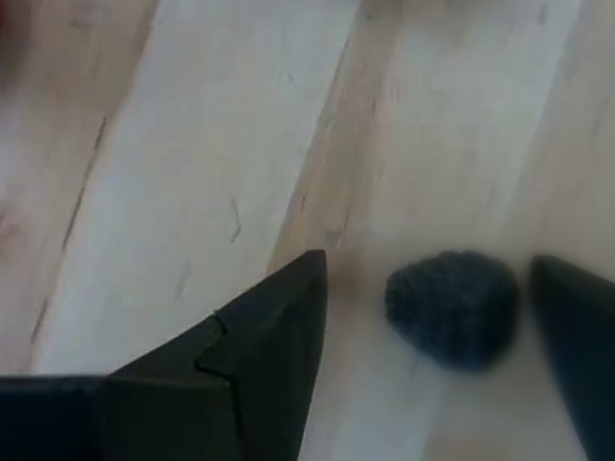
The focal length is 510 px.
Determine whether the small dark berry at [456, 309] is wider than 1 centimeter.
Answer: yep
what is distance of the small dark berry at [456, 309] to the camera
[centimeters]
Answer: 9 centimeters
